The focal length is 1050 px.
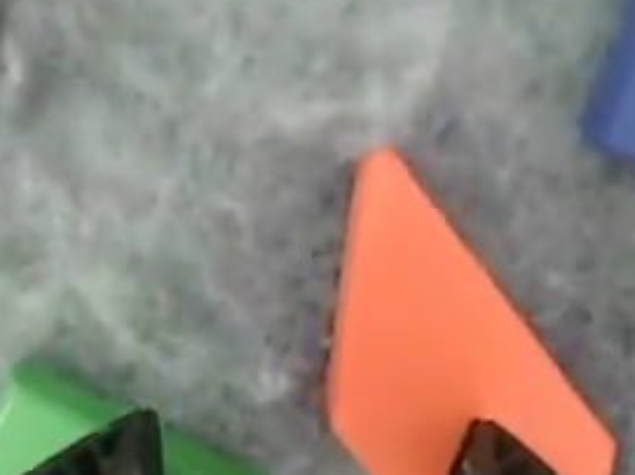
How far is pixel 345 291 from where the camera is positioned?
11.9cm

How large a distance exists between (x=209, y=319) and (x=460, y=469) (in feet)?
0.11

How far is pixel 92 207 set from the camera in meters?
0.12

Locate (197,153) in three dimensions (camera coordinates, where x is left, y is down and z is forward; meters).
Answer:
(0.013, -0.010, 0.119)

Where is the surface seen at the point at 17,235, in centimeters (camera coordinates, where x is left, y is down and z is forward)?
(3.5, 0.0, 12.0)

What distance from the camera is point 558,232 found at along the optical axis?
0.13 metres

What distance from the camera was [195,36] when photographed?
0.377 feet

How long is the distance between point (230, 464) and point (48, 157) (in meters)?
0.04

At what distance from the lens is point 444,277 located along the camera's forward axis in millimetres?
119

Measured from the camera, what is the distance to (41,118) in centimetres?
11.6

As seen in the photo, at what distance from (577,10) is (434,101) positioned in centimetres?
1.8

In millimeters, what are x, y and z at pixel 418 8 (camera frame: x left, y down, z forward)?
(-11, -25, 116)

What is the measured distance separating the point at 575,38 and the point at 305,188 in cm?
3.4

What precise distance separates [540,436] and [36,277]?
0.06 m

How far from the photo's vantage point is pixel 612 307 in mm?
129

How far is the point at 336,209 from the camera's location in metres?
0.12

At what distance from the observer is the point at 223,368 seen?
127mm

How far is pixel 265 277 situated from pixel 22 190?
0.03 m
